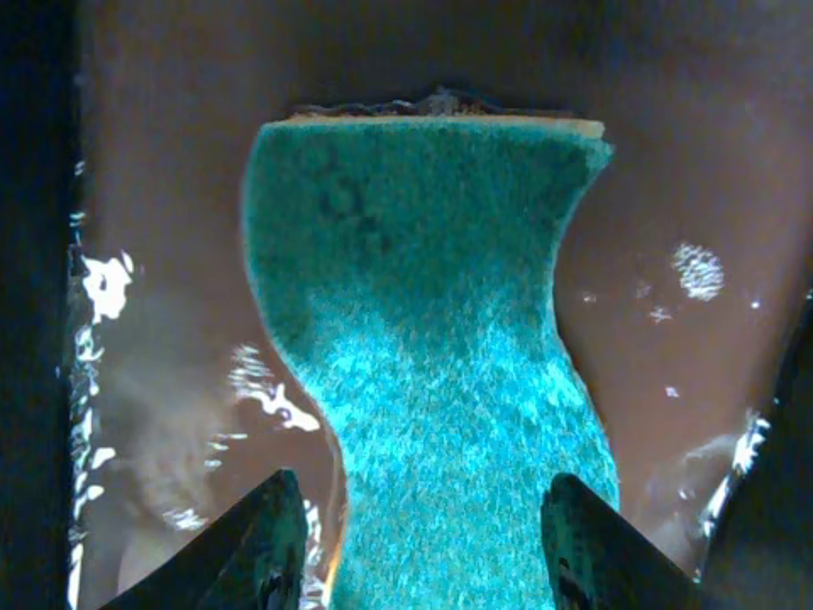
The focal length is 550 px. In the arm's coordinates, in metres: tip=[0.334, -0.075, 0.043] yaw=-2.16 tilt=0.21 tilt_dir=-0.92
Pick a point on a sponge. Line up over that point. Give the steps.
Sponge: pixel (437, 290)
Going straight down, the gripper lands at: (410, 401)
Gap right in the picture ≈ 0.007 m
Gap up in the picture ≈ 0.027 m
Picture right, in the arm's axes = (cos(yaw), sin(yaw)) = (cos(-2.16), sin(-2.16)) = (-0.556, -0.831)
Picture up, in the arm's axes = (-sin(yaw), cos(yaw)) = (0.831, -0.556)
Move = gap right × picture right + gap up × picture up = 0.007 × (-0.556, -0.831) + 0.027 × (0.831, -0.556) = (0.019, -0.021) m
Goal = tip + move = (0.334, -0.075) + (0.019, -0.021) = (0.353, -0.096) m
Length of the move = √(0.019² + (-0.021)²) = 0.028 m
Lined up before the move (within 0.02 m)? 0.028 ≥ 0.02, so no
